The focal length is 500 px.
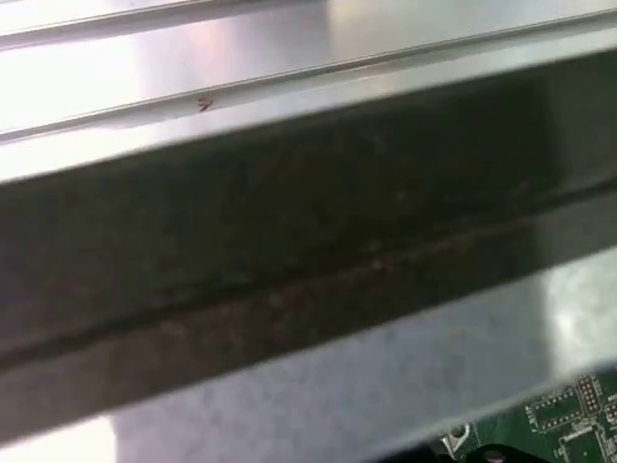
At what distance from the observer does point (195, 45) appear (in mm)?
211

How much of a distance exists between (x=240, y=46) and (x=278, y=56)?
16 millimetres

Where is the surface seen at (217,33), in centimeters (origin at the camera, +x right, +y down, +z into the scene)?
(-3.9, -8.5, 21.3)

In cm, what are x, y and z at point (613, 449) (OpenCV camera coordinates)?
(11.6, 8.3, 18.2)

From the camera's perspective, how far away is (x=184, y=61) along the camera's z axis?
0.687 feet

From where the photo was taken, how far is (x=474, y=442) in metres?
0.176

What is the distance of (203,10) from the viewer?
214mm

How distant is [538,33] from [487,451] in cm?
19.5

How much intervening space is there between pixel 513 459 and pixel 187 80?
0.597 feet

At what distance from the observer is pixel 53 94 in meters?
0.201

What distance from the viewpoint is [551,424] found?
0.180 metres

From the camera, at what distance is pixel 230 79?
0.211 m

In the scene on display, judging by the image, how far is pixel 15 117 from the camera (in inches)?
7.81

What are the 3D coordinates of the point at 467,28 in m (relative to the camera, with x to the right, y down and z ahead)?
(0.075, -0.096, 0.228)

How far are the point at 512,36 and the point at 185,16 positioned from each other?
152 mm

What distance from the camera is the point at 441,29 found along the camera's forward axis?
0.226 m
